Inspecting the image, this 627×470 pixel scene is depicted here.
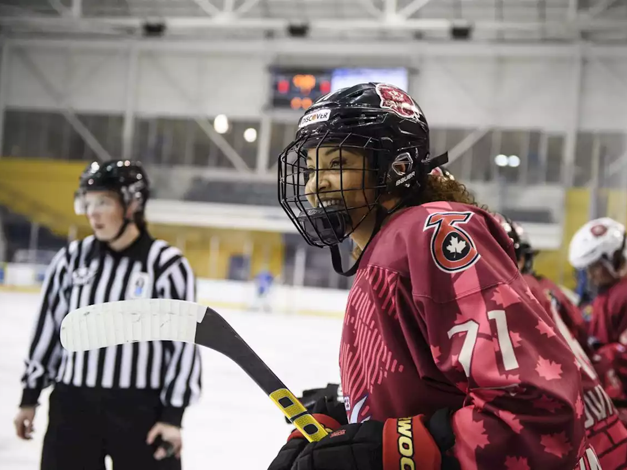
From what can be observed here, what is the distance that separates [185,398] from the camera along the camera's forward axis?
1.49m

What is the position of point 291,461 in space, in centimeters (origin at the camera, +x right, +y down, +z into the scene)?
(-2, 24, 64)

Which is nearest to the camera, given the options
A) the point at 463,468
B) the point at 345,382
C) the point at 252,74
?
the point at 463,468

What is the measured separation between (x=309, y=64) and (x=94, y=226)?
7782 millimetres

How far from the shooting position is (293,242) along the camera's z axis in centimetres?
813

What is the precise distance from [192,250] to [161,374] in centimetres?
735

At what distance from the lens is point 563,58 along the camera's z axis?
9126mm

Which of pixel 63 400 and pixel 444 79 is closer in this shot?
pixel 63 400

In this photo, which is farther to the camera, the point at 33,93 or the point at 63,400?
the point at 33,93

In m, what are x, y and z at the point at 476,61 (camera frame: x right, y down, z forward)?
(2.62, -2.79, 9.54)

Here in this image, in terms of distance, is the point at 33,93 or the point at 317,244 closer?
the point at 317,244

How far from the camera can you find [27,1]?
7.78 m

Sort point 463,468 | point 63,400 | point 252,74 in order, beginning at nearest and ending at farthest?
point 463,468
point 63,400
point 252,74

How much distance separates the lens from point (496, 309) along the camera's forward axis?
1.84 feet

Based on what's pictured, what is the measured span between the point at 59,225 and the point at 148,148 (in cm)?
286

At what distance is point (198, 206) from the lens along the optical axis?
32.8 ft

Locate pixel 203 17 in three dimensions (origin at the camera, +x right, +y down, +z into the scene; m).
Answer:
(-1.67, -3.29, 9.08)

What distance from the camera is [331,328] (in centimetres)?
307

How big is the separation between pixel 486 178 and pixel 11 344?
25.8ft

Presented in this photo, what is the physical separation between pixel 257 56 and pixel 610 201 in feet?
23.1

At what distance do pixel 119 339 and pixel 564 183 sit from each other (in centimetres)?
946

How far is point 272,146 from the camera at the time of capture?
33.3ft

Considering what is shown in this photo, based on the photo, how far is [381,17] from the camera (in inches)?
334
